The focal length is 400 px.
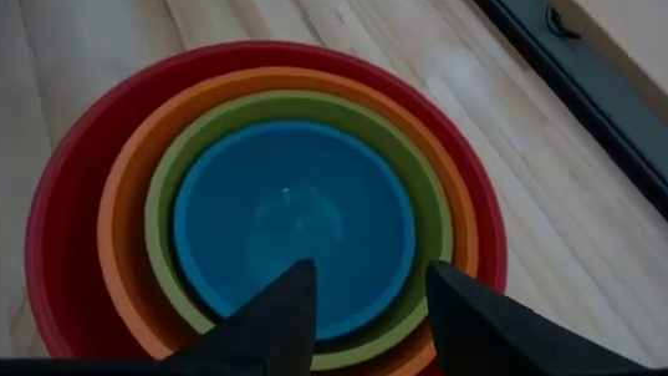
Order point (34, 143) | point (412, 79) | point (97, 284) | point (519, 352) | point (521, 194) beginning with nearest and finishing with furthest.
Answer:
point (519, 352), point (97, 284), point (34, 143), point (521, 194), point (412, 79)

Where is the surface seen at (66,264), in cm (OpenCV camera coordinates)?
(-13.7, 3.9, 20.4)

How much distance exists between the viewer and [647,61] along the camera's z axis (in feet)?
1.65

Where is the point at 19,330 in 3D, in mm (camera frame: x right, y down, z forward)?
(-211, 95, 264)

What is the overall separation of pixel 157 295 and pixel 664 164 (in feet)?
1.70

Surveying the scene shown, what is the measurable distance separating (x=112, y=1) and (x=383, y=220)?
388 mm

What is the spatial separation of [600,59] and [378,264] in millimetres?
467

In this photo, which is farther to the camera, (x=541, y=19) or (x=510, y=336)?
(x=541, y=19)

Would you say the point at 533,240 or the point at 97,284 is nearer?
the point at 97,284

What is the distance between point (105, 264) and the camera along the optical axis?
0.20 m

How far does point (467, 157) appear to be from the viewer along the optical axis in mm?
271

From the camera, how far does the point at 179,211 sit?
0.25m

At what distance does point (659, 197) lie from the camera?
1.386 ft

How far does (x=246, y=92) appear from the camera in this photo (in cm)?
28.8

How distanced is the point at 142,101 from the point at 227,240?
105 millimetres

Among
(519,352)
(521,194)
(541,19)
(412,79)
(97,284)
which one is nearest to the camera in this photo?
(519,352)

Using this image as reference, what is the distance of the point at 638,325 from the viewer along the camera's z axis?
0.35m

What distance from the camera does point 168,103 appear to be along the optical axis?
263 millimetres

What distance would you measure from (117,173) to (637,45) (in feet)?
1.99

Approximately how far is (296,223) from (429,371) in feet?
0.46

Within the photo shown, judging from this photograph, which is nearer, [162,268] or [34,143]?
[162,268]

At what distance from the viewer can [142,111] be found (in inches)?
10.11

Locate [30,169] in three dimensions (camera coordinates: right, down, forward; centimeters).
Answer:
(-24.6, -1.5, 32.4)
